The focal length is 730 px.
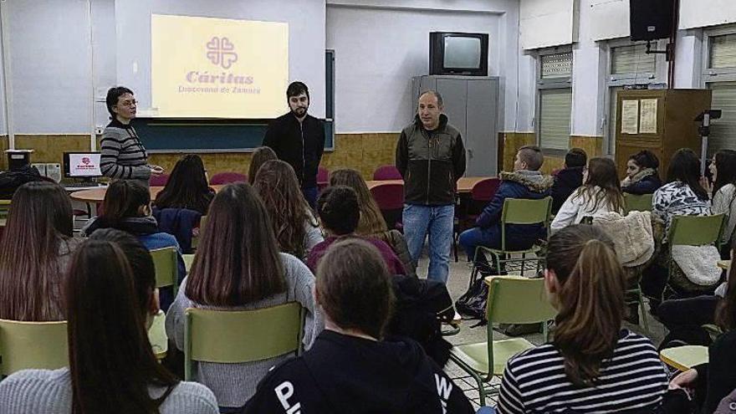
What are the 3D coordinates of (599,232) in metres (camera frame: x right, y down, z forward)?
(0.62, 0.07, 1.96)

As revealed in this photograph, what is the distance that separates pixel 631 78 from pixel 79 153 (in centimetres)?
612

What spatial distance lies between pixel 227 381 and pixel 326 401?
3.57 feet

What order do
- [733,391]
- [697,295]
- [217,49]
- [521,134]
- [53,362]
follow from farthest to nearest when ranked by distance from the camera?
[521,134] → [217,49] → [697,295] → [53,362] → [733,391]

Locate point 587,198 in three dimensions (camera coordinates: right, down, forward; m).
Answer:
(1.41, -0.05, 4.73)

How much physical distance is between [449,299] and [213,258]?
2.55 ft

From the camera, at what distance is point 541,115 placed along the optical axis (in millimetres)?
9875

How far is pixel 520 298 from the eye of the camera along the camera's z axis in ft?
9.82

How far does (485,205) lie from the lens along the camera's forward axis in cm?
723

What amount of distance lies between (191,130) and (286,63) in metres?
1.37

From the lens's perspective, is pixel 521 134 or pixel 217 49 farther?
pixel 521 134

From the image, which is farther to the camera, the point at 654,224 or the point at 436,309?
the point at 654,224

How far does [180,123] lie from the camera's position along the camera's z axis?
8375 millimetres

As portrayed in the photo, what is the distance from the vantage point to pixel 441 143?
4.95 meters

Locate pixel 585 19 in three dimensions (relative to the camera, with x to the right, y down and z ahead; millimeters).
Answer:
(2581, -2228, 8734)

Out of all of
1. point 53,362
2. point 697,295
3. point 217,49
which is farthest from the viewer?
point 217,49

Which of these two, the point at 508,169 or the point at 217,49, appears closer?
the point at 217,49

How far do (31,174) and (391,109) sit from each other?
4.94 meters

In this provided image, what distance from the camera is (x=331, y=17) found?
9.27 m

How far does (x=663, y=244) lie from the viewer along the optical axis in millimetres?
4785

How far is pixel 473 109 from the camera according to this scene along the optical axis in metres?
9.54

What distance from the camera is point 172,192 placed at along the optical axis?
4.35 meters

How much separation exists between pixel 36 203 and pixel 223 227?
687 mm
